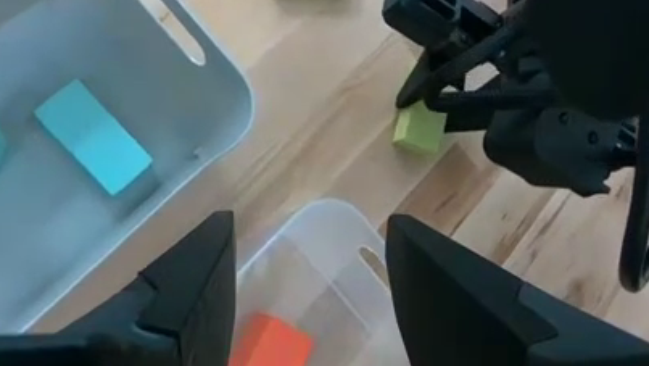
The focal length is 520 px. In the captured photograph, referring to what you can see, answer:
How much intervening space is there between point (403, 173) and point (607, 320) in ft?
0.689

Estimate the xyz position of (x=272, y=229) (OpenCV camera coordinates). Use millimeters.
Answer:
(-33, 28, 323)

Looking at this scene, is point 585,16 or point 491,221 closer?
point 585,16

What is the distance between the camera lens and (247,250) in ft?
1.036

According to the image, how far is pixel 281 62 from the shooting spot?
33.7 cm

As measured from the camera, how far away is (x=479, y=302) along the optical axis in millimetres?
72

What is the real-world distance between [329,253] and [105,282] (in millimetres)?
136

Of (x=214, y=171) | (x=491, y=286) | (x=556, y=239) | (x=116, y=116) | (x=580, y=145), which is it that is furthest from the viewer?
(x=556, y=239)

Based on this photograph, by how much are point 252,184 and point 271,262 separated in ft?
0.159

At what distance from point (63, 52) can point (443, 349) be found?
0.897ft

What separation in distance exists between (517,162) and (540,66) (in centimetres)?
5.0

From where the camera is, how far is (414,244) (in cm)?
9.2

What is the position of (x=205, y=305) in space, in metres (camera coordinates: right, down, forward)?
(-0.017, 0.017, 0.074)

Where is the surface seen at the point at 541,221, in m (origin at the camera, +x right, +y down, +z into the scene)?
(0.164, 0.029, 0.414)

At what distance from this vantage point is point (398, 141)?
36.1 cm

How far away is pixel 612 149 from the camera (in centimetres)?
26.1

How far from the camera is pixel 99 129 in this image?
0.268 meters

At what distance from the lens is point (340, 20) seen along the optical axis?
1.175 ft

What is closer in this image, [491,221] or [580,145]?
[580,145]

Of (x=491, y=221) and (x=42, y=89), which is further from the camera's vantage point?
(x=491, y=221)

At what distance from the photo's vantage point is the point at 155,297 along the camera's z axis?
0.225 ft

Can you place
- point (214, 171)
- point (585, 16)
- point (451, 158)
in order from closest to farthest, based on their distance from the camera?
point (585, 16), point (214, 171), point (451, 158)

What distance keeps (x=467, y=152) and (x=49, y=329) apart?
0.296 m
